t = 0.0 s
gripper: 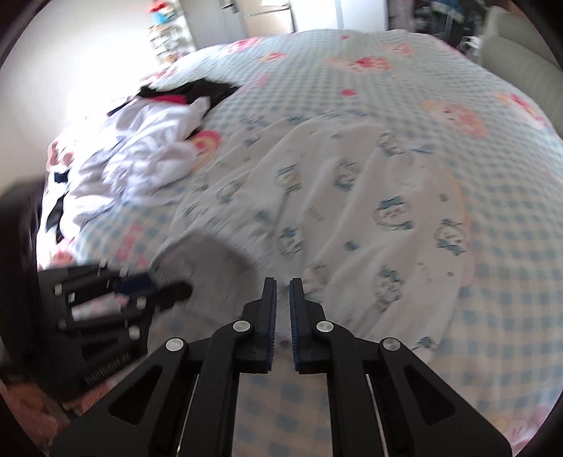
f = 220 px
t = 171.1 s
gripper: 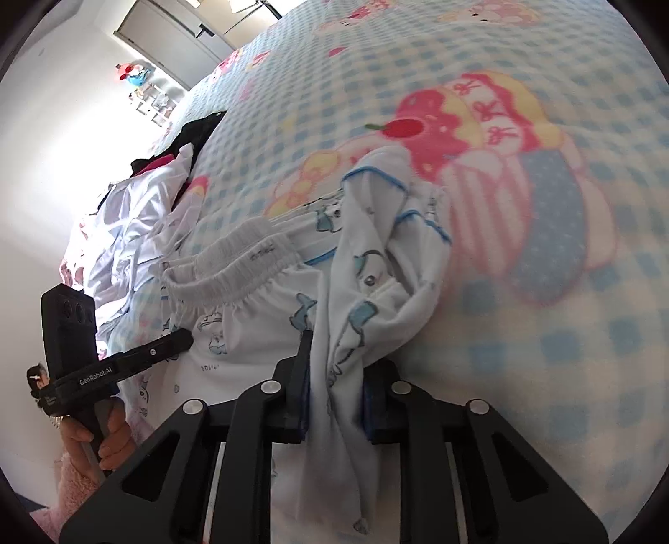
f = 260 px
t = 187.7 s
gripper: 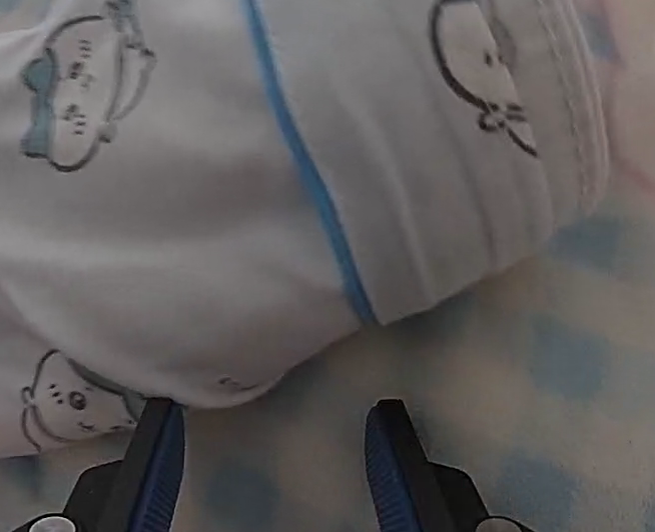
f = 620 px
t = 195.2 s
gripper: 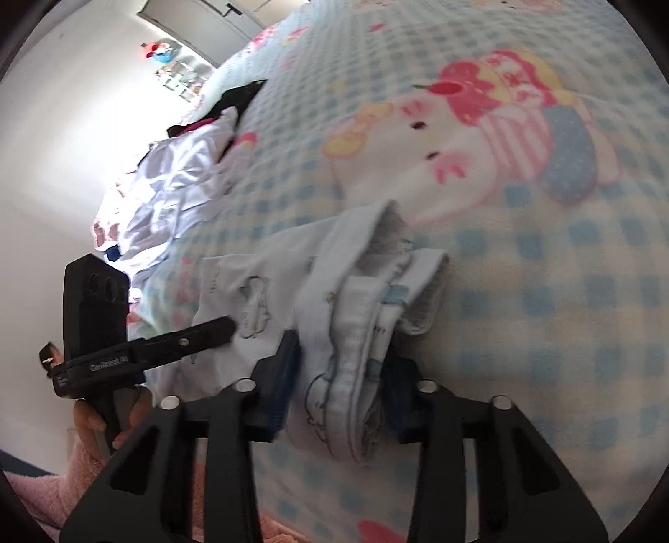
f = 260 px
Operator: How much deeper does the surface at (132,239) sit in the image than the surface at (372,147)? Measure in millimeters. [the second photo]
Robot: 145 millimeters
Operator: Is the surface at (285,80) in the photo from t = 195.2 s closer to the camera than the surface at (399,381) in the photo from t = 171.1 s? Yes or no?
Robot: No
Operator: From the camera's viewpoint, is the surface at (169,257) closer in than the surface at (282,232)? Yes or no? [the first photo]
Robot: Yes
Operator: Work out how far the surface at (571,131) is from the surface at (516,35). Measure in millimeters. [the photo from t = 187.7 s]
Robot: 20 millimeters
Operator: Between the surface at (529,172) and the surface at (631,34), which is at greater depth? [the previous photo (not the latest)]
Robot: The surface at (631,34)
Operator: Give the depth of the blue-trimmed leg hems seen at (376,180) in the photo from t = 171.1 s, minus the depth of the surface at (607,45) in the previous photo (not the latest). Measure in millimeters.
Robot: -28 millimeters
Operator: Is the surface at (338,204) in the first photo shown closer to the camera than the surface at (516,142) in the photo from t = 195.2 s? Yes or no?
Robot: No
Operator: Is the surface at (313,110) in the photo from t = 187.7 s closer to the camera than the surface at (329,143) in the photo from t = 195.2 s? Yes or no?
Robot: Yes
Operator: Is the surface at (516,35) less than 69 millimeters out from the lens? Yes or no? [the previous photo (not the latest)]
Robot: No
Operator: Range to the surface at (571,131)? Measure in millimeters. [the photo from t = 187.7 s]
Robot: 104 millimeters
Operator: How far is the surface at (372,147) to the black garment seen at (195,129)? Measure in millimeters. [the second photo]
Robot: 514 millimeters
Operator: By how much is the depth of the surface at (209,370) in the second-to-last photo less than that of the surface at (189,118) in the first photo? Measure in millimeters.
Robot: 243 millimeters
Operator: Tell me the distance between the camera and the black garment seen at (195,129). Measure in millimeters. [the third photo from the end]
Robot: 468 millimeters
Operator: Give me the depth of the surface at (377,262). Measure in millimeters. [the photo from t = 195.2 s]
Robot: 103 millimeters
